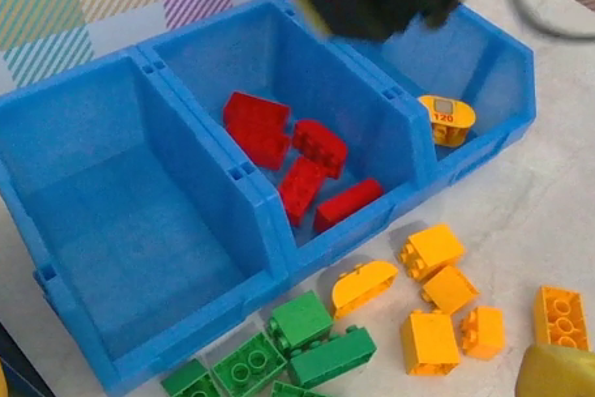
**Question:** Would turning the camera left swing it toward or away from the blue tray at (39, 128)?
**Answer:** toward

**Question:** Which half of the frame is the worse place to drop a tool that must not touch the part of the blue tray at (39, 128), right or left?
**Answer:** left

